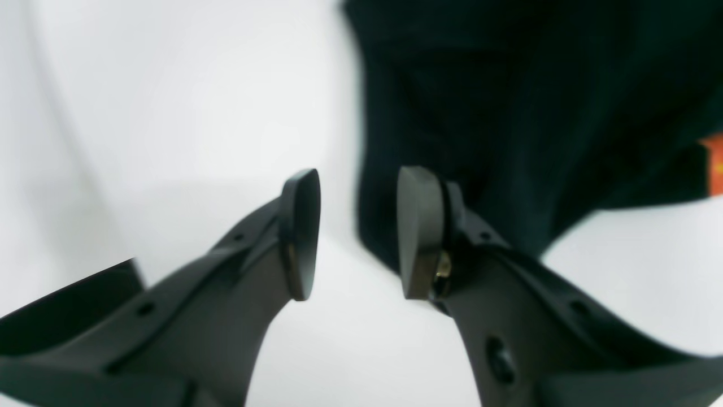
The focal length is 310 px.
[INFO] viewer distance to the spot at pixel (74, 252): 34 cm
[INFO] estimated depth of the spot at pixel (39, 113): 30 cm
[INFO] Euclidean distance the spot at pixel (74, 252) to the spot at pixel (321, 352): 30 cm
[INFO] Distance (the spot at pixel (557, 77), the spot at pixel (196, 221)): 29 cm
[INFO] depth to the spot at pixel (321, 352): 26 cm
